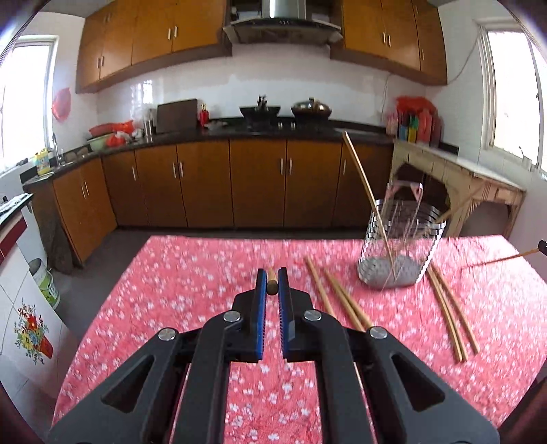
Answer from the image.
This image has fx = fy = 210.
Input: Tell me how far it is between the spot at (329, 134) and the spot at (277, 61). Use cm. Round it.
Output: around 88 cm
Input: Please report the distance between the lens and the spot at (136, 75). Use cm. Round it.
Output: around 137 cm
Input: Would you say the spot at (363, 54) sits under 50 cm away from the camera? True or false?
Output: false
